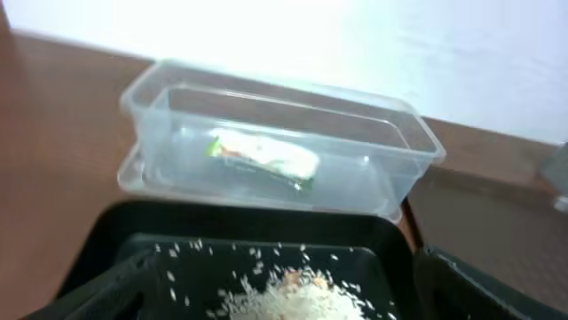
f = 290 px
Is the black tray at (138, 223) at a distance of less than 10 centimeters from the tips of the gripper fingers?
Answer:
no
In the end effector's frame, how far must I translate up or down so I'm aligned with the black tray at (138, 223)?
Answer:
9.1 centimeters down
